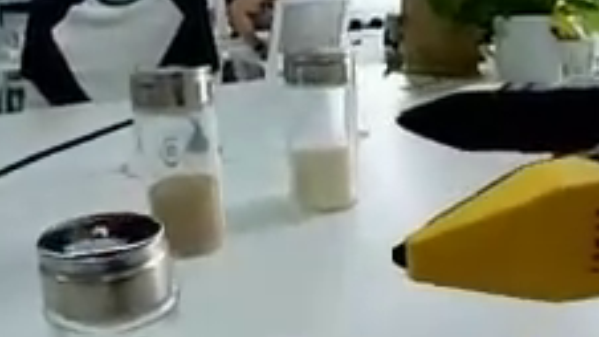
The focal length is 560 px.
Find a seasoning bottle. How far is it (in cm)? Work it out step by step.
Location: (173, 102)
Endpoints: (138, 164), (217, 158)
Apparent span = √((217 − 138)² + (164 − 158)²) = 79 px
Actual span ≈ 5.2 cm
Distance from the camera = focal length × actual span ÷ apparent span = 560 × 5.2 ÷ 79 = 36.9 cm
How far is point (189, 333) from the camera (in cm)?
27.0
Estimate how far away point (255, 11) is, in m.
2.90
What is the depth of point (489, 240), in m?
0.10
